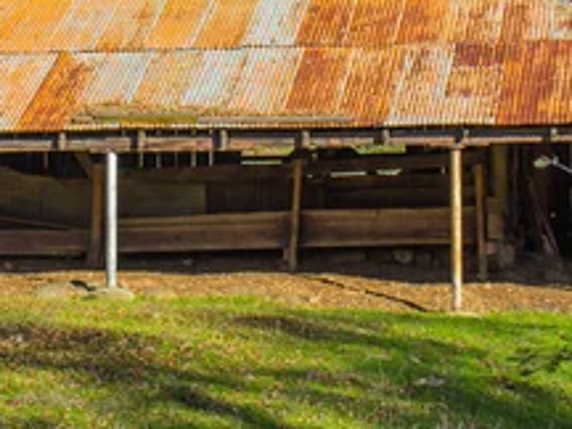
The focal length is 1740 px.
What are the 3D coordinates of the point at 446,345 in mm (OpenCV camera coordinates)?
(1619, 1323, 17866)

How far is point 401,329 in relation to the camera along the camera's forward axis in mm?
18749

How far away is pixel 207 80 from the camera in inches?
879

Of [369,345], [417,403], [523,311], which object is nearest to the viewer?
[417,403]

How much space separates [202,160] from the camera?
82.1 ft

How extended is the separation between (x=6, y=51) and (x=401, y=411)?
10.9 meters

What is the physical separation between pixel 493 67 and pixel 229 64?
3451mm

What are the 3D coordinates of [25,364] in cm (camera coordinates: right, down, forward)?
(-247, 141, 1648)

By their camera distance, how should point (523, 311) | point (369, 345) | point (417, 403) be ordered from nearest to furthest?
point (417, 403), point (369, 345), point (523, 311)

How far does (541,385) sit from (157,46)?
942 cm

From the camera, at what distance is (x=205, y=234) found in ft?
79.9

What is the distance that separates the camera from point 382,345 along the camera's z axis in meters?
17.7

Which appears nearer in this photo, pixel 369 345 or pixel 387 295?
pixel 369 345

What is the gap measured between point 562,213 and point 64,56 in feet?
27.7

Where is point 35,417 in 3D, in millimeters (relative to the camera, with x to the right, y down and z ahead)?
(-2061, 1666, 14377)

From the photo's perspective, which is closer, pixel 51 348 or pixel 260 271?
pixel 51 348

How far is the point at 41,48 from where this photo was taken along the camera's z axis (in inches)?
931

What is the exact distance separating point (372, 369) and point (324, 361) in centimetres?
57

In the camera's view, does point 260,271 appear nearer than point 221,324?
No

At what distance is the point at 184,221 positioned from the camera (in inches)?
961

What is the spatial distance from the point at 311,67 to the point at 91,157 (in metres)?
3.53

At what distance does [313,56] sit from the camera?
22791 mm

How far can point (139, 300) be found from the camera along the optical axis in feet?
70.4
